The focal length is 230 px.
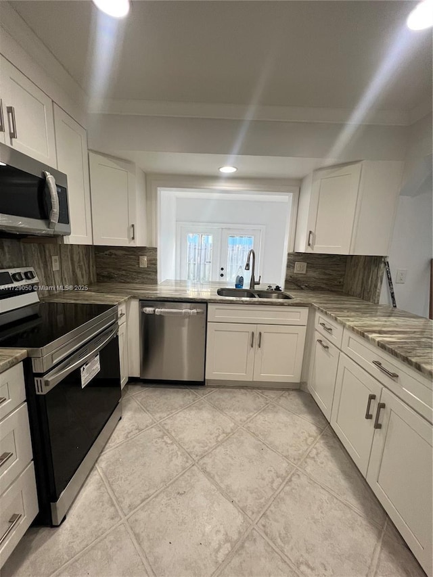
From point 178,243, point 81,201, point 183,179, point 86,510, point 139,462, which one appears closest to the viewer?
point 86,510

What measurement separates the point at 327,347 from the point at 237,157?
1.70 metres

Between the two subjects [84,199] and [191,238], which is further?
[191,238]

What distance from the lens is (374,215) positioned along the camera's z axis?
1961 millimetres

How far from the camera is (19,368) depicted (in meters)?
0.93

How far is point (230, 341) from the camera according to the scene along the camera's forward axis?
2148 mm

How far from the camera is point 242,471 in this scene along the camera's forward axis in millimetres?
1420

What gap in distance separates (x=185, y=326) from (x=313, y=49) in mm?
2017

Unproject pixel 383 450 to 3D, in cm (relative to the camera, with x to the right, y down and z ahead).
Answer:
(83, 81, 117)

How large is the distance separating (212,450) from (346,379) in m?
1.00

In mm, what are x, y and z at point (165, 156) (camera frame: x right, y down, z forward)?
(-436, -1127, 1998)

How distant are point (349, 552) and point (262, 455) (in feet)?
1.87

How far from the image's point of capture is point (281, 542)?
42.6 inches

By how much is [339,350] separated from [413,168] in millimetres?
1512

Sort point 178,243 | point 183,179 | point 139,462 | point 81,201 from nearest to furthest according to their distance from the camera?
point 139,462 < point 81,201 < point 183,179 < point 178,243

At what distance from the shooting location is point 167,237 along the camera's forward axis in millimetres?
3586

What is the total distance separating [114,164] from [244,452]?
2484mm

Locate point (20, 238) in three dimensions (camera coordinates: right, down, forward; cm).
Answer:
(-128, -33, 153)

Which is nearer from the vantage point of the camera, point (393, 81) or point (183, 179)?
point (393, 81)

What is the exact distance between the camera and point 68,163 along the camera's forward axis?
1686 millimetres

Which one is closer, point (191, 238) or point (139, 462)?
point (139, 462)

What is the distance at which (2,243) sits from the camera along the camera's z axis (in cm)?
144

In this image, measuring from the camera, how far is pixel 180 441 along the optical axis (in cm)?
161
